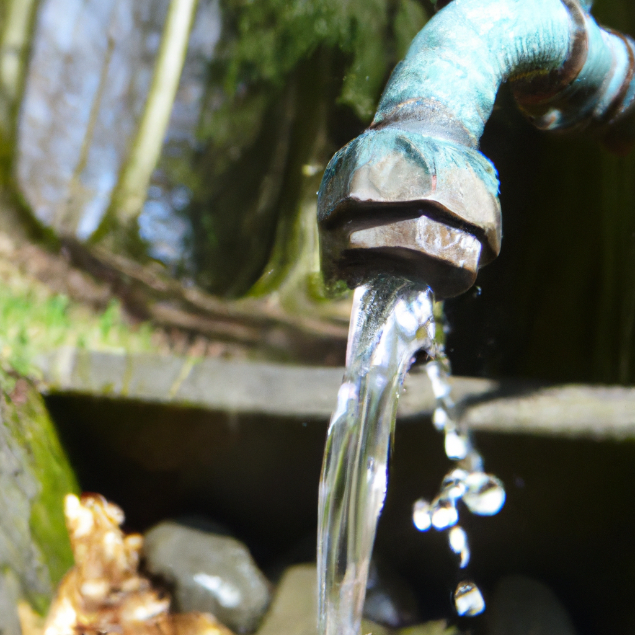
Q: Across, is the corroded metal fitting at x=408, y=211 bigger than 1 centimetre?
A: Yes
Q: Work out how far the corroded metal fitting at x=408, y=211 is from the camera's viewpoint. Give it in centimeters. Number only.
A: 14.6
